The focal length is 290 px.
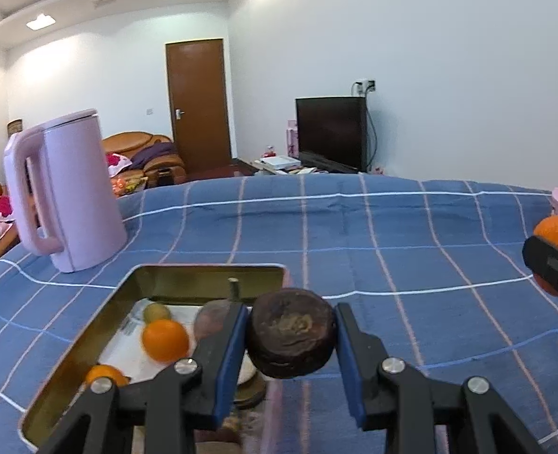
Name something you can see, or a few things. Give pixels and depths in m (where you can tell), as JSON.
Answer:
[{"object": "green fruit", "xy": [155, 311], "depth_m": 0.223}, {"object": "blue checked cloth", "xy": [393, 237], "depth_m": 0.355}, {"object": "open metal tin", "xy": [208, 275], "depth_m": 0.247}, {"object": "dark brown round fruit", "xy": [292, 334], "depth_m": 0.100}, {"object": "dark stemmed fruit", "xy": [215, 319]}, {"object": "tall pink kettle", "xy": [62, 194], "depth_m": 0.298}]

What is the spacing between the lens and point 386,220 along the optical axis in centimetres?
37.1

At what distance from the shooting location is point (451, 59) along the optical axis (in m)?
0.97

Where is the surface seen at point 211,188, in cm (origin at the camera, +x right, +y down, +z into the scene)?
(-10.3, -5.9, 43.1)

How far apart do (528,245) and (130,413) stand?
0.608 ft

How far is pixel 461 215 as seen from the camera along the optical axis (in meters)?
0.35

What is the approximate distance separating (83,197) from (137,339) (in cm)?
22.2

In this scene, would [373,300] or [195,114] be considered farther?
[195,114]

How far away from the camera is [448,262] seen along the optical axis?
0.30 meters

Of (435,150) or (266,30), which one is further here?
(266,30)

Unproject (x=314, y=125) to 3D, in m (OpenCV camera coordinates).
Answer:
(0.240, -0.699, 1.896)

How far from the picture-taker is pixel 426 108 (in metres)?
1.20

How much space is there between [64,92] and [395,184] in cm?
447.4

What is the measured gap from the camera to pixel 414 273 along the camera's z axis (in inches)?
11.20

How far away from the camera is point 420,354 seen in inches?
7.32

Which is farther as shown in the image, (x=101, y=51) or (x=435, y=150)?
(x=101, y=51)

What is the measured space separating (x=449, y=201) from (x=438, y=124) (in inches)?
41.37

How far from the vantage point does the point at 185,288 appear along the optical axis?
25.6 centimetres
